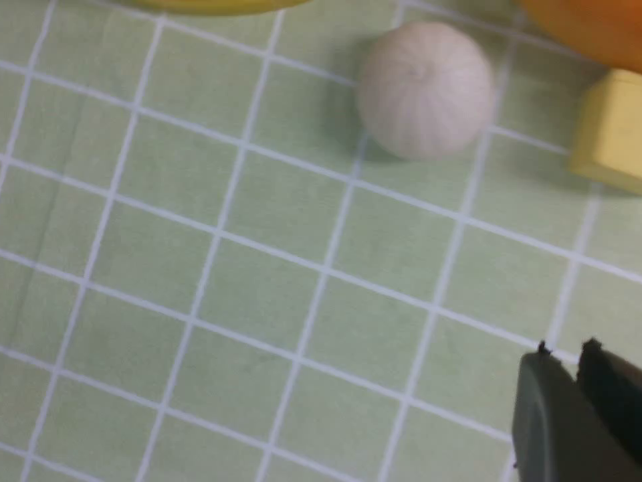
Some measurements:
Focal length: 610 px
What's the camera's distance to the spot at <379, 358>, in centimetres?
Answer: ~26.3 cm
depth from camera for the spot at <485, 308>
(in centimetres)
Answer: ~26.0 cm
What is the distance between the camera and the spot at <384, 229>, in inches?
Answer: ~10.4 in
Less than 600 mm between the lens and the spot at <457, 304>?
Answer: yes
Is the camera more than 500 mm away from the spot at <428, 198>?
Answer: no
